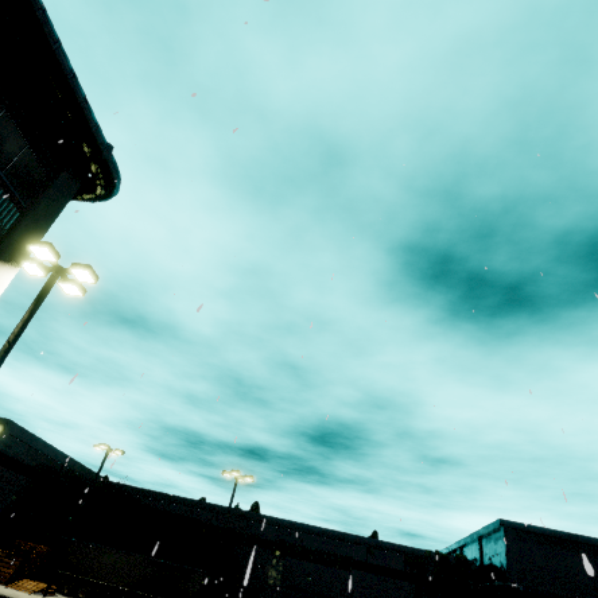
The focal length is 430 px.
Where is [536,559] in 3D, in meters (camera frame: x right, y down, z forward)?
(26.25, 28.86, 49.33)

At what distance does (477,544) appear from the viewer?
59157 millimetres

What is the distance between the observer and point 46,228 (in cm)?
1351

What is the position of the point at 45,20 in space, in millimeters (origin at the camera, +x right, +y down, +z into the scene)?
(-6694, -7319, 10966)

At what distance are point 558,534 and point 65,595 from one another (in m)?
50.0

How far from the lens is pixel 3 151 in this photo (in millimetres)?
11943

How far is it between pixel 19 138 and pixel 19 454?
37.7m

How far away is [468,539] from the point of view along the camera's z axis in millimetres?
61888

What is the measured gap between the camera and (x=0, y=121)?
11725 mm

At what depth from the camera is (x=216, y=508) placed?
5303 cm

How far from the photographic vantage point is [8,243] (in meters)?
12.2

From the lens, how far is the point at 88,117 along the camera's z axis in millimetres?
13137

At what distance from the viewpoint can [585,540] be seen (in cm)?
4947

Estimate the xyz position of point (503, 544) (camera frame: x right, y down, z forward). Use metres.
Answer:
(23.04, 27.85, 50.34)
